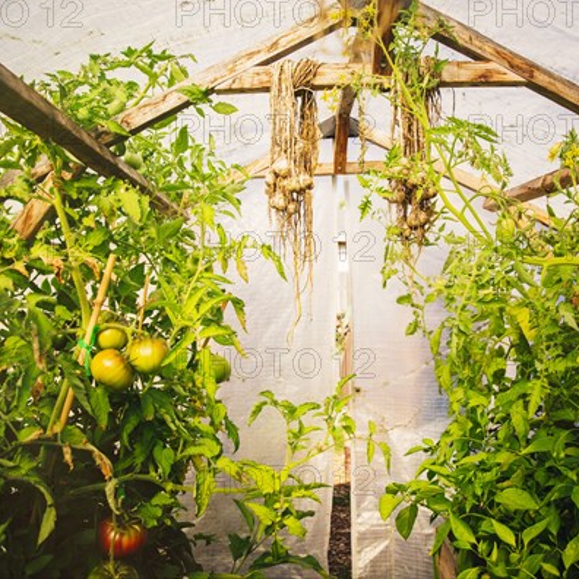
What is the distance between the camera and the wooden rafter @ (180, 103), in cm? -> 158.2 centimeters.
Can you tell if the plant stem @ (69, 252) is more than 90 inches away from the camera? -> No.
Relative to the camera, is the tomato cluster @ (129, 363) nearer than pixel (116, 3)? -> Yes.
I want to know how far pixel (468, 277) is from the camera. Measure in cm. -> 143.5 centimeters.
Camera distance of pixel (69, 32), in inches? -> 69.5 inches.
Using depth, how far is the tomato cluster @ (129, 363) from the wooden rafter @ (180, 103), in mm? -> 729 millimeters.
